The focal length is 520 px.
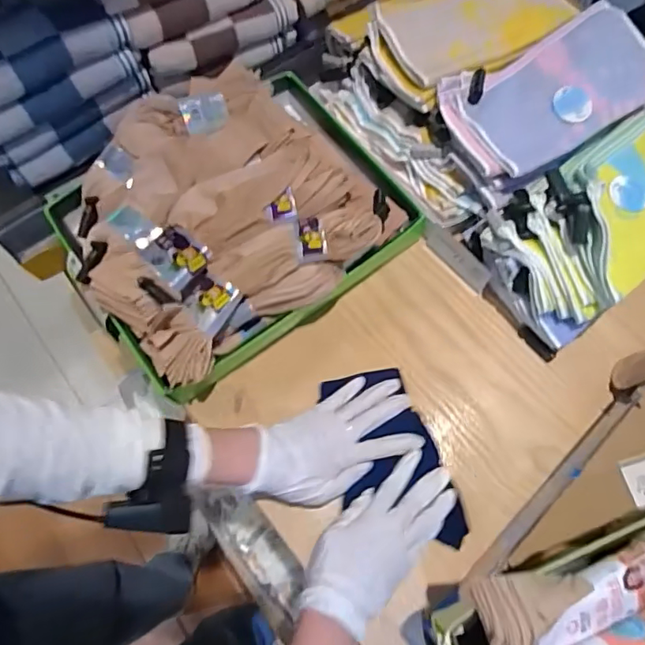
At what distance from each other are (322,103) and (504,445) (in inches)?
19.47

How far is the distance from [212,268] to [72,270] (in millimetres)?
172

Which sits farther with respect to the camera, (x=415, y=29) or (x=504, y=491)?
(x=415, y=29)

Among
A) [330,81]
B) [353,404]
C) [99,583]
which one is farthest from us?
[99,583]

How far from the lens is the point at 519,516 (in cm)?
52.1

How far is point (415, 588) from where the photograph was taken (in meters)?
0.51

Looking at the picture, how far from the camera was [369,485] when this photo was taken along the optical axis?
53.1 centimetres

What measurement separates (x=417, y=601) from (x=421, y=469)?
12.4 centimetres

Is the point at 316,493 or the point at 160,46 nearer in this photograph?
the point at 316,493

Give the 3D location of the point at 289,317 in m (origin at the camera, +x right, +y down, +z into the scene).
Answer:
(-0.033, -0.006, 0.562)

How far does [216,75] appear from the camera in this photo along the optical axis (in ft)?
2.14

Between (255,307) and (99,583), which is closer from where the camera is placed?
(255,307)

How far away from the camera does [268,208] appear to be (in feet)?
1.77

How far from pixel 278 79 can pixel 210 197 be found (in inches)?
9.23

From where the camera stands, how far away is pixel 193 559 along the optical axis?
1312 millimetres

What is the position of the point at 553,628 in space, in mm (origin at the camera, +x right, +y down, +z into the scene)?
(156, 206, 343)

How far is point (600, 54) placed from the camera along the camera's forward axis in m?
0.57

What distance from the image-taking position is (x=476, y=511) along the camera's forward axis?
0.53m

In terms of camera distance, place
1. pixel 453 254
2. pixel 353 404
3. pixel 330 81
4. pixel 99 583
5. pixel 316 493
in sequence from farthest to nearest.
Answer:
pixel 99 583
pixel 330 81
pixel 453 254
pixel 353 404
pixel 316 493

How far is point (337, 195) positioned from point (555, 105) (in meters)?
0.27

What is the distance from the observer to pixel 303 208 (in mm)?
544

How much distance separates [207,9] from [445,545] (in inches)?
25.90

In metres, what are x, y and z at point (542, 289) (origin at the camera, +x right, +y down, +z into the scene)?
(0.229, -0.034, 0.517)
